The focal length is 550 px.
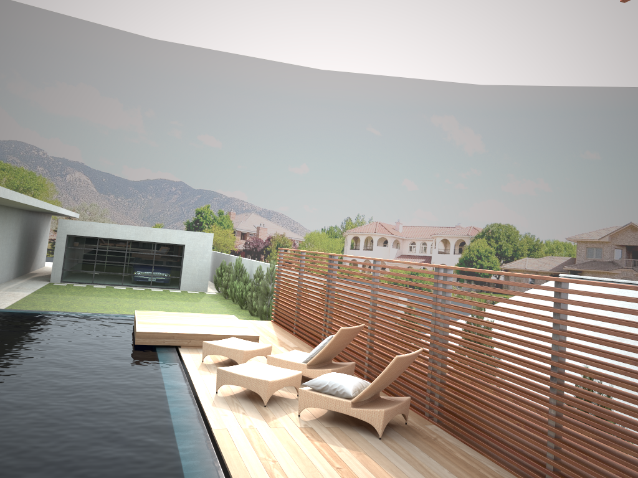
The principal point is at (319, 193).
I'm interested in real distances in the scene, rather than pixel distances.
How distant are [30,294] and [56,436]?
1650 cm

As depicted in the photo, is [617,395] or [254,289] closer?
[617,395]

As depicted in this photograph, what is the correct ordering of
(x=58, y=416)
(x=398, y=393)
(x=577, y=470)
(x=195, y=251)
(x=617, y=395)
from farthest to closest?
(x=195, y=251) > (x=398, y=393) > (x=58, y=416) > (x=577, y=470) > (x=617, y=395)

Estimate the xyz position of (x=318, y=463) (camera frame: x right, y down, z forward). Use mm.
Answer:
(-8, 2287, 4639)

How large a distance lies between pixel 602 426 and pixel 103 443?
13.1 feet

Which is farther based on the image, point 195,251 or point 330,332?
point 195,251

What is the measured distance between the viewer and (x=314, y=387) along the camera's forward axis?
19.3ft

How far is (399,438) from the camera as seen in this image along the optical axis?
18.0 ft

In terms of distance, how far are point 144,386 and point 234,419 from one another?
59.7 inches

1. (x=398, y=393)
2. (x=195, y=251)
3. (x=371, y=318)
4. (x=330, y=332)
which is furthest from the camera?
(x=195, y=251)

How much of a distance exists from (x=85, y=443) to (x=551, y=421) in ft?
12.7

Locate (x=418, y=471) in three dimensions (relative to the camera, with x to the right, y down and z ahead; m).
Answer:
(0.84, 2.37, 4.67)

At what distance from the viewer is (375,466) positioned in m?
4.70

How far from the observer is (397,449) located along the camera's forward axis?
517 cm

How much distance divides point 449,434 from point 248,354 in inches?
124

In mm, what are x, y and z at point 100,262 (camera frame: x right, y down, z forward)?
(-9828, 3159, 24780)

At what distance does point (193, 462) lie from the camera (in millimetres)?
4452

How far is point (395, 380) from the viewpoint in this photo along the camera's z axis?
7.13m

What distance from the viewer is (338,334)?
23.1 ft

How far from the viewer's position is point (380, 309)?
299 inches

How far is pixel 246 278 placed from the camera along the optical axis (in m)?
20.5

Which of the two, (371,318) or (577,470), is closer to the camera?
(577,470)

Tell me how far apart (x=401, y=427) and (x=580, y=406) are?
7.14 feet
